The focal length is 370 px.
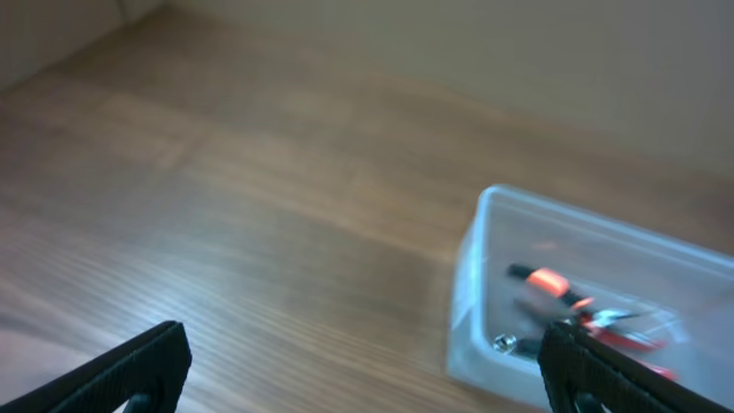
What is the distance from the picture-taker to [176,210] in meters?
0.41

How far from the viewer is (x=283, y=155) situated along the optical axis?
50.2cm

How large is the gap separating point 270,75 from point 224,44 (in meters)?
0.12

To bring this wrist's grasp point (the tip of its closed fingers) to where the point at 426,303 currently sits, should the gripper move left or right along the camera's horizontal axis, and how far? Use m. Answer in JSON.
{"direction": "right", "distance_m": 0.064}

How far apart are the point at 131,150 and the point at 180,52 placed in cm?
24.3

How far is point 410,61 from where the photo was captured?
2.207ft

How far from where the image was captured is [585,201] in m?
0.56

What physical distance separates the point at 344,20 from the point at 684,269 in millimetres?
606

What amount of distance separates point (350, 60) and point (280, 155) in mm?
295

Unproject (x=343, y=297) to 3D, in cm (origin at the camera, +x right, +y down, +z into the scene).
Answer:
(-2.5, 9.3, 38.6)

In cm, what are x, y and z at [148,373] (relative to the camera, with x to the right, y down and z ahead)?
(-4.6, 3.5, 7.8)

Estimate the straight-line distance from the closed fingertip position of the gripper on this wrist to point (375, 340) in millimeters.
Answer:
285

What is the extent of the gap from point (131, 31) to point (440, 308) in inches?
26.24

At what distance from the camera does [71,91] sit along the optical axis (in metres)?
0.51

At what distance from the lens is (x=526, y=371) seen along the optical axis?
0.919 ft

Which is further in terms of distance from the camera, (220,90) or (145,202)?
(220,90)

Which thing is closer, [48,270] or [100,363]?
[100,363]

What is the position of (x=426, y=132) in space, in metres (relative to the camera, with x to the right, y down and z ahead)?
(0.094, -0.120, 0.593)

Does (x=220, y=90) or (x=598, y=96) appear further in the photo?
(x=598, y=96)

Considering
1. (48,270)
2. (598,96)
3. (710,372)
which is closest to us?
(48,270)

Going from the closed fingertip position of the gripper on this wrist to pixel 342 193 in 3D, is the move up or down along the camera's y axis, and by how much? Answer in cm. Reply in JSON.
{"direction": "up", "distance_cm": 5.3}

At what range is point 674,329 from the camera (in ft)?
1.44

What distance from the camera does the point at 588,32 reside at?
56.9 centimetres

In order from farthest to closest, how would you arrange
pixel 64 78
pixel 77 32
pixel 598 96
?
pixel 598 96, pixel 77 32, pixel 64 78

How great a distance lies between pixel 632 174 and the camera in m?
0.63

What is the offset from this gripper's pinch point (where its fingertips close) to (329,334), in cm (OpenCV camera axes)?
(-3.5, 8.8, 26.3)

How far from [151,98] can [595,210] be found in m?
0.67
